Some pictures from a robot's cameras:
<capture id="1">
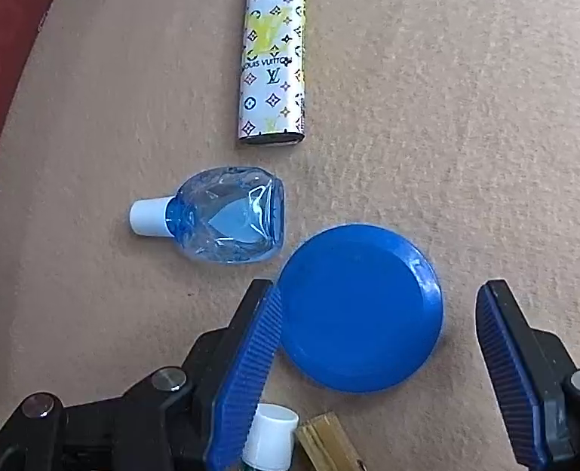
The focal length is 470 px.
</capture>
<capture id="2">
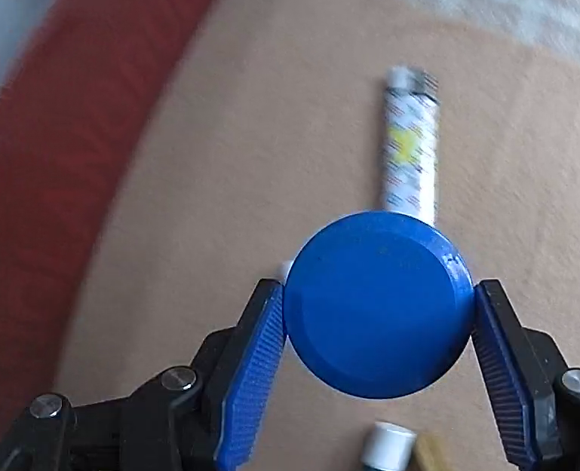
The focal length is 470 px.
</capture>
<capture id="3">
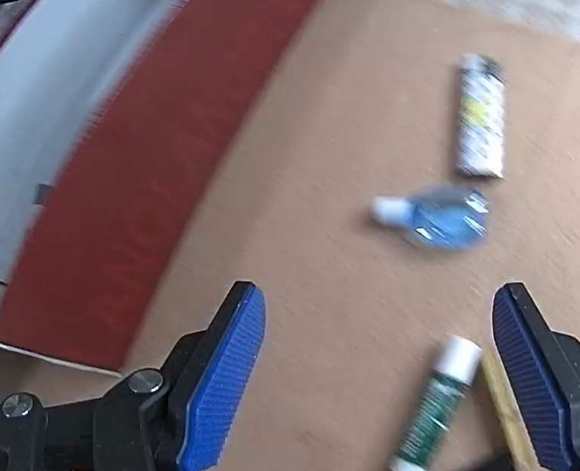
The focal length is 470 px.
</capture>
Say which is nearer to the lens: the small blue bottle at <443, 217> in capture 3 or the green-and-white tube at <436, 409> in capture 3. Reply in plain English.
the green-and-white tube

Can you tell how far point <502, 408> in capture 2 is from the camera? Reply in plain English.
The depth is 81mm.

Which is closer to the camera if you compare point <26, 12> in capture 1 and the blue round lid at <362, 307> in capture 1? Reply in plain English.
It looks like the blue round lid at <362, 307> in capture 1 is nearer.

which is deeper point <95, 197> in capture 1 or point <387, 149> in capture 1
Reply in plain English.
Point <95, 197> in capture 1 lies farther out.

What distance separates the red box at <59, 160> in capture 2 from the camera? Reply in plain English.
Depth: 196mm.

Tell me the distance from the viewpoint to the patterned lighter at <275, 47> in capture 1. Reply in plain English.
Depth: 152mm.

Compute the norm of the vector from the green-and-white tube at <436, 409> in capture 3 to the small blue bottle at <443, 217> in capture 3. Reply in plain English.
Just about 96mm.

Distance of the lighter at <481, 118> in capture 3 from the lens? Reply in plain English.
237mm or so.

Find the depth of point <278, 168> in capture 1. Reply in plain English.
Around 157mm.

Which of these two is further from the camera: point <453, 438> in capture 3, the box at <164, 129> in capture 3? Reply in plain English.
The more distant is the box at <164, 129> in capture 3.

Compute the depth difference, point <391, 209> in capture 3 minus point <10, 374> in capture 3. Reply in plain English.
Estimated -62mm.

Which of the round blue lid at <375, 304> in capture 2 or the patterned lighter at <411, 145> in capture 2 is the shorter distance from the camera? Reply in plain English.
The round blue lid is closer to the camera.

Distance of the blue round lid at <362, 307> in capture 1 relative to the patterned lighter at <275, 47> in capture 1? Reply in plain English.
Roughly 92mm in a straight line.

